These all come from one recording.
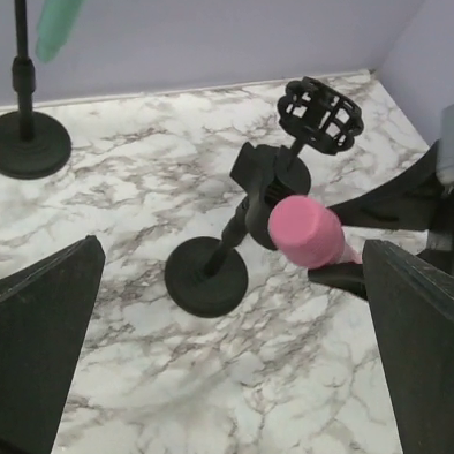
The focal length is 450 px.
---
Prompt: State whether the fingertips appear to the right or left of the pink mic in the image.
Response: left

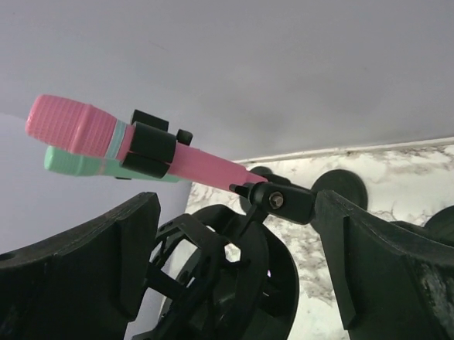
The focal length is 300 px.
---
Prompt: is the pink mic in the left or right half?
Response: left

